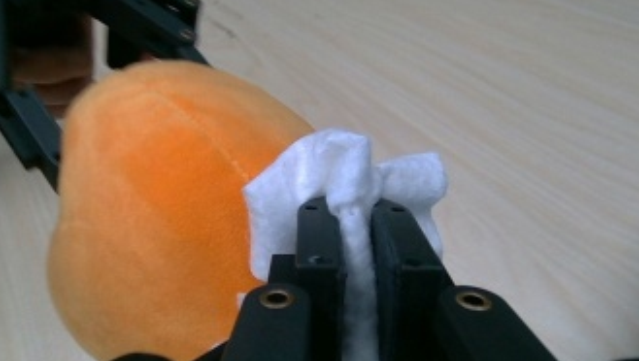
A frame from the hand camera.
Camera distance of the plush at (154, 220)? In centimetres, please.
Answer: 11.8
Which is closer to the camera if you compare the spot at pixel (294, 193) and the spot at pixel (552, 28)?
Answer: spot at pixel (294, 193)
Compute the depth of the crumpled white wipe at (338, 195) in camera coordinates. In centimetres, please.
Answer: 9.7
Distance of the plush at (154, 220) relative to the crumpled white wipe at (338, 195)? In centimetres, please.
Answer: 5.6
